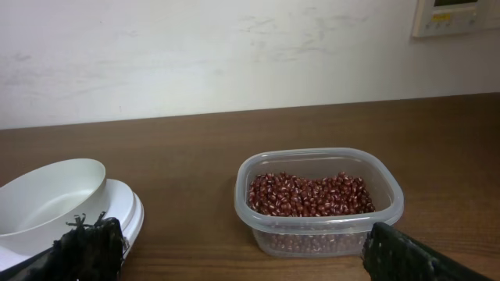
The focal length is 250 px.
### In the wrist camera, up or down from the end effector centerline, how far is the bowl at (318,236) in centimetres? Format: JSON Count up as positive.
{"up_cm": -10.9}

### Lateral offset, tool tip to the bowl at (318,236) in centimetres? Format: JSON Use signs: + is right.
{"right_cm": 6.5}

### How much distance separates the camera from the bowl at (318,236) in centimetres? Format: JSON
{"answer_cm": 23.6}

